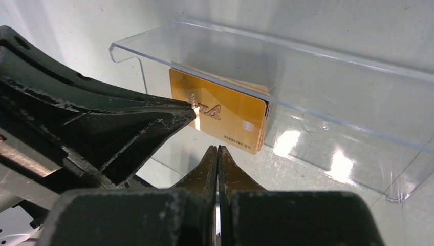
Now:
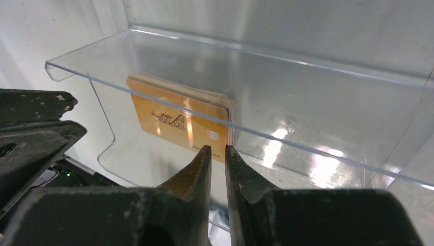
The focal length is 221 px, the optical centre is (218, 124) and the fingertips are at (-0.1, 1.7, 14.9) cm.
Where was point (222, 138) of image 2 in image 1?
[256, 129]
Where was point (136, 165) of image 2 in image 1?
[157, 154]
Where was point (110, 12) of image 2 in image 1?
[160, 5]
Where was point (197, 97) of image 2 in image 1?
[237, 88]
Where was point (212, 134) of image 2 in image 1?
[247, 124]
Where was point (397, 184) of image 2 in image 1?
[419, 192]
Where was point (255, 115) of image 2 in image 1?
[288, 109]
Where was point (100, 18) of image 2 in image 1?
[148, 10]
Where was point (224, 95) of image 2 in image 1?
[265, 87]
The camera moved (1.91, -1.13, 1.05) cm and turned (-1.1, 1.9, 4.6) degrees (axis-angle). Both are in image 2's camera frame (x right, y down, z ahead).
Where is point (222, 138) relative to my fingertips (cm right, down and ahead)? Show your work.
Match in image 1: (256, 129)
Lens distortion: small
Corrected for the turn = (256, 129) rotated by (1.1, -1.9, -4.6) degrees = (249, 122)
Shift in x = 249 - 222 = 27 px
Pixels from centre = 249 - 218 = 31 px
Depth = (focal length · move right - pixels from centre · move ahead) / shift = (221 · 1.91 - 31 · 1.05) / 27 = (422.11 - 32.55) / 27 = 389.56 / 27 = 14.4 cm
Right of the camera = (x - centre x) · depth / focal length = (222 - 218) · 14.4 / 221 = 0.3 cm
Down from the camera = (y - centre y) · depth / focal length = (138 - 124) · 14.4 / 221 = 0.9 cm
Offset = (right, down, depth) - fingertips = (0.3, 0.9, 14.4) - (-0.1, 1.7, 14.9) = (0.4, -0.8, -0.5) cm
Between the fingers? yes
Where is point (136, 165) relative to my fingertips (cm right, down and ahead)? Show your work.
Match in image 1: (157, 154)
Lens distortion: small
Corrected for the turn = (157, 154) rotated by (1.1, -1.9, -4.6) degrees = (152, 155)
Shift in x = 152 - 136 = 16 px
Pixels from centre = 152 - 218 = -66 px
Depth = (focal length · move right - pixels from centre · move ahead) / shift = (221 · 1.91 - (-66) · 1.05) / 16 = (422.11 - (-69.3)) / 16 = 491.41 / 16 = 30.7 cm
Right of the camera ≈ -11.5 cm
Down from the camera ≈ 5.8 cm
Offset = (right, down, depth) - fingertips = (-11.5, 5.8, 30.7) - (-0.1, 1.7, 14.9) = (-11.4, 4.1, 15.8) cm
Between the fingers? no
